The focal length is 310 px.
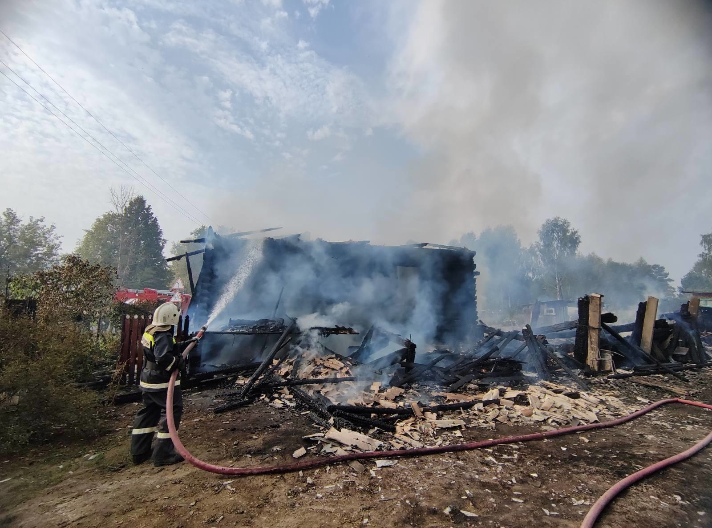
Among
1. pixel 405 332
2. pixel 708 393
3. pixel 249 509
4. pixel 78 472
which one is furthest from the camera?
pixel 405 332

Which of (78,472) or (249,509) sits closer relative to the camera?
(249,509)

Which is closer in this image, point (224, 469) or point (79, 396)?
point (224, 469)

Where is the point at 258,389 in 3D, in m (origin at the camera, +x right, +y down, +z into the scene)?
(-2.05, 2.64, 6.46)

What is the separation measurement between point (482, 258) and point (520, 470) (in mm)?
47113

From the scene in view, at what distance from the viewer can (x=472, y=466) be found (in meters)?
3.75

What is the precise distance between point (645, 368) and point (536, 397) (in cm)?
501

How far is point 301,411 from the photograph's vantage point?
18.5 feet

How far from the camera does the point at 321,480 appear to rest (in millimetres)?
3357

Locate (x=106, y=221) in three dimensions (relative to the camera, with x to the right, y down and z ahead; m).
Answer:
(-36.45, -6.26, 44.91)

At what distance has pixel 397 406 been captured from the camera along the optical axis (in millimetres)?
5656

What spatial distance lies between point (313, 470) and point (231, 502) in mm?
944

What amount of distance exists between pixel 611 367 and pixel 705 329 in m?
12.1

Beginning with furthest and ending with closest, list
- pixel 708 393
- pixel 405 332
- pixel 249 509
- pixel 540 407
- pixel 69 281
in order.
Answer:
pixel 405 332 > pixel 69 281 > pixel 708 393 > pixel 540 407 > pixel 249 509

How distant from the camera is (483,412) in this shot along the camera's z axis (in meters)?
5.73

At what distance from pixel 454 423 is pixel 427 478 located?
185 cm

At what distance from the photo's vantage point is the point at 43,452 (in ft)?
13.1

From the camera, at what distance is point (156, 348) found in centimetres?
411

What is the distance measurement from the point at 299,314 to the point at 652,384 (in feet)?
33.9

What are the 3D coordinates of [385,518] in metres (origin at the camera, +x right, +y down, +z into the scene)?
(0.26, 2.25, 2.73)

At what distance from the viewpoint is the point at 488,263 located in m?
45.6

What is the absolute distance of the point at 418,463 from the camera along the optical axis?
12.5ft
